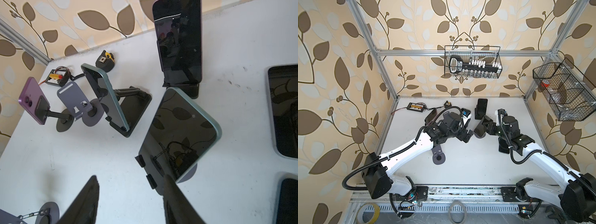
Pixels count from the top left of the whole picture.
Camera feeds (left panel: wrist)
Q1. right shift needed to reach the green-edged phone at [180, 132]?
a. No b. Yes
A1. b. Yes

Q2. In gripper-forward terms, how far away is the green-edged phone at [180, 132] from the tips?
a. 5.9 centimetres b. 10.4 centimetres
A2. a. 5.9 centimetres

